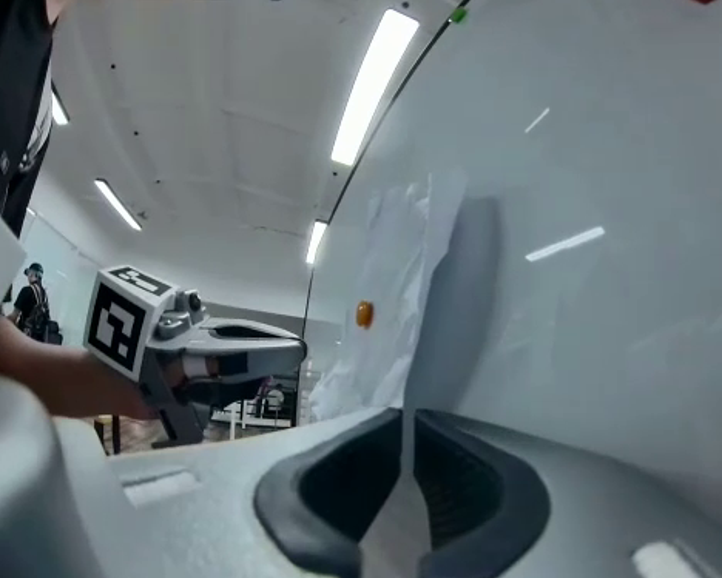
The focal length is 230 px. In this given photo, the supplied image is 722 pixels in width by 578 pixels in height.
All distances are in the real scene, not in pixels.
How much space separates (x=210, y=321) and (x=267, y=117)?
3081mm

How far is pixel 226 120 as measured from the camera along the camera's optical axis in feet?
7.810

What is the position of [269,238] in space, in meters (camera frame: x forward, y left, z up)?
(4.209, 1.689, 0.919)

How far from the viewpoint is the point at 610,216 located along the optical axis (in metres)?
0.049

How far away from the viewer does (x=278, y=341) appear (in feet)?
0.680

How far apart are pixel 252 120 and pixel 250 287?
289.0 centimetres

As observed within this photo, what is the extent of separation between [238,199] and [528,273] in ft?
14.271

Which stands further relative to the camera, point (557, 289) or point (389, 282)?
point (389, 282)

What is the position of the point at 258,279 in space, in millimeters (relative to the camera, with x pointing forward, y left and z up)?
(4395, 1954, 176)

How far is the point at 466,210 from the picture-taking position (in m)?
0.126

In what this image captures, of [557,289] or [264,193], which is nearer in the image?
[557,289]

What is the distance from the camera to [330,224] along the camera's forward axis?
0.765 meters

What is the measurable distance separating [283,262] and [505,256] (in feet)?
15.076

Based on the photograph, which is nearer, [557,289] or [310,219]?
[557,289]

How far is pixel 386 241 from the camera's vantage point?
0.764 feet

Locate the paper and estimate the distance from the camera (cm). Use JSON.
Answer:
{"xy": [392, 301], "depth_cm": 19.0}

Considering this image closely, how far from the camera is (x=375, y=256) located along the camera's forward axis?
0.258 metres

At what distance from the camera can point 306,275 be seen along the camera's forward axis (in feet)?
14.962
